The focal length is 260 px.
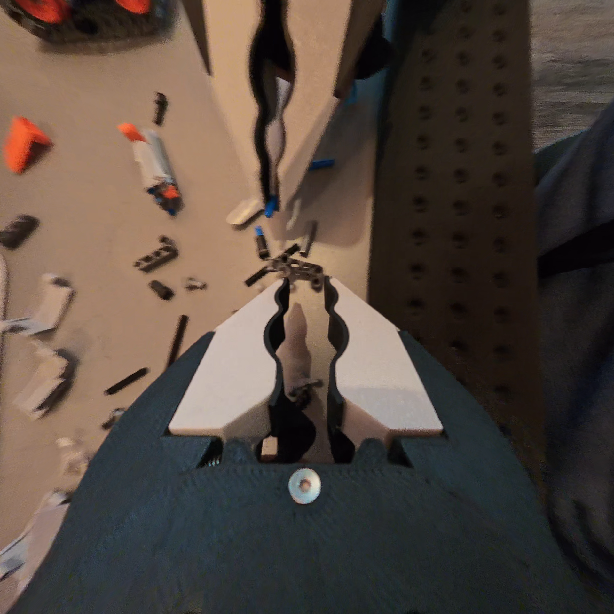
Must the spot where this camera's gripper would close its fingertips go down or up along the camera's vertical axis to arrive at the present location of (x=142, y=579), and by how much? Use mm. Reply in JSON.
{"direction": "down", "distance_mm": 57}

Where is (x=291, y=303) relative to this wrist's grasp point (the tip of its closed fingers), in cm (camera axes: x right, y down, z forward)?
(-1.1, 1.3, 3.0)

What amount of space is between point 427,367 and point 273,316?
57mm

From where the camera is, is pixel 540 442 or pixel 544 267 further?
pixel 544 267

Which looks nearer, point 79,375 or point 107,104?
point 79,375

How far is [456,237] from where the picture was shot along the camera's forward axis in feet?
0.519

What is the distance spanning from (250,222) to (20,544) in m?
0.261

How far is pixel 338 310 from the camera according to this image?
105mm

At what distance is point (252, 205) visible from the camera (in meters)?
0.186

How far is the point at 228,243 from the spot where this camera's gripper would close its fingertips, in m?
0.078

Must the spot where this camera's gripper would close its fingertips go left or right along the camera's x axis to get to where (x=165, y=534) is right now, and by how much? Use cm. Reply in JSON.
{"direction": "left", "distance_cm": 2.4}

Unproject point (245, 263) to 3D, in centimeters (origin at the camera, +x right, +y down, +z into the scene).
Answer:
(-4.5, -3.2, 18.9)

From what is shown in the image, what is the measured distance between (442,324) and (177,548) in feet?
0.492

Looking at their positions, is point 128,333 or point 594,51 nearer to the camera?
point 128,333

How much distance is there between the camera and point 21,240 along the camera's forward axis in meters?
0.205

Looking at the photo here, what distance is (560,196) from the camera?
16.5 cm

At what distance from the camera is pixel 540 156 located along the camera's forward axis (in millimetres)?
225

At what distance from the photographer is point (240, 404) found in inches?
2.70

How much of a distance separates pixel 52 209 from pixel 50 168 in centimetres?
3.8

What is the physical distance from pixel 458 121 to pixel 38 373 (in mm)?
339

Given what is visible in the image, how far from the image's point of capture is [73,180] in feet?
0.691

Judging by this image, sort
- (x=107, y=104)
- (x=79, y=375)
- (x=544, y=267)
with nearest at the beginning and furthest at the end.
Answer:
(x=544, y=267), (x=79, y=375), (x=107, y=104)

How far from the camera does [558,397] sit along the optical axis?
0.506ft

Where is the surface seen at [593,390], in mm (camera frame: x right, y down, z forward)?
(159, 46, 143)

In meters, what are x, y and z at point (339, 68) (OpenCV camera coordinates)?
(0.014, -0.105, 0.113)

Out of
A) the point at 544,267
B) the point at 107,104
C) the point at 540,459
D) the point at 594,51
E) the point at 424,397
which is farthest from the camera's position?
the point at 594,51

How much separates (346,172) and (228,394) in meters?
0.181
